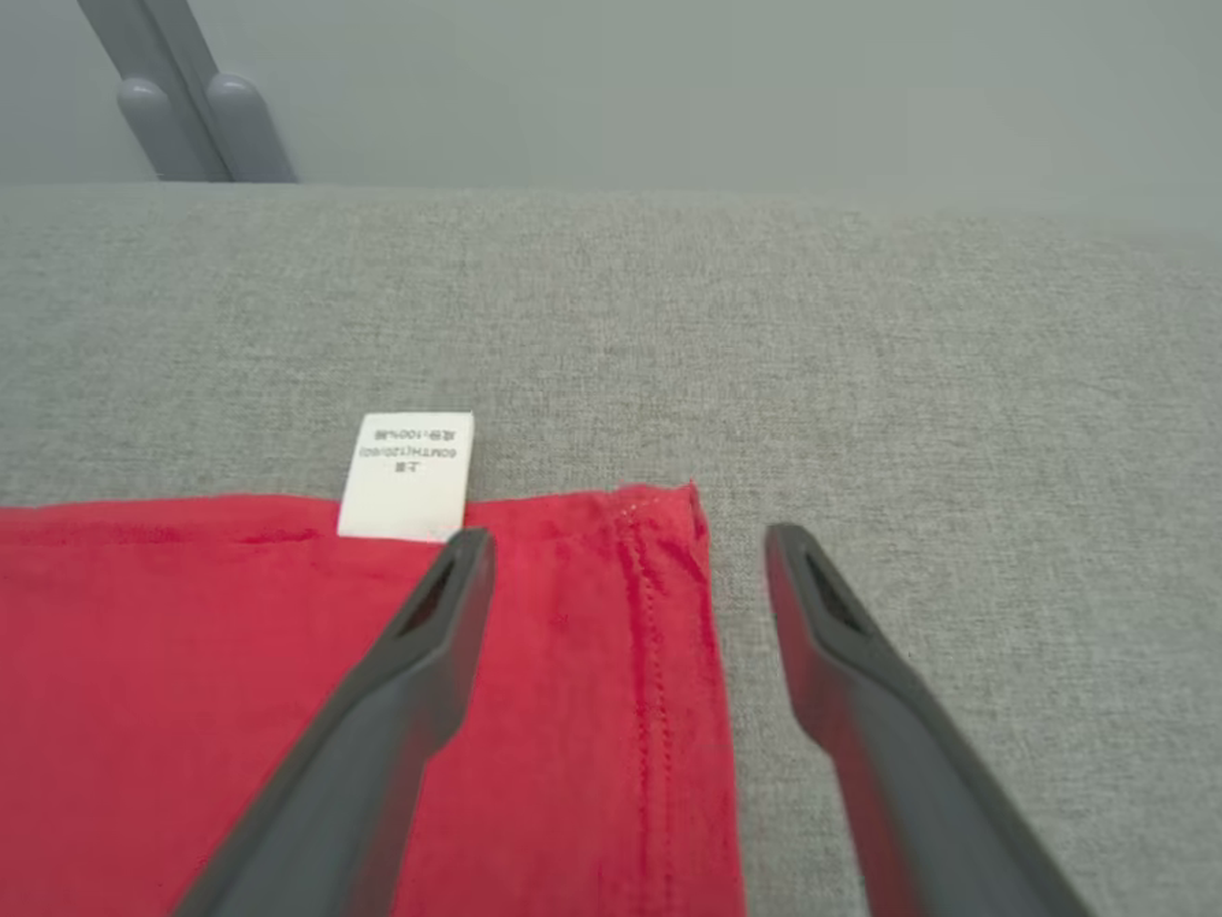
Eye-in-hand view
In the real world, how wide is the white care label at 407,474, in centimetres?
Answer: 2.7 cm
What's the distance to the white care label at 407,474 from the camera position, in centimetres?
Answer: 15.2 cm
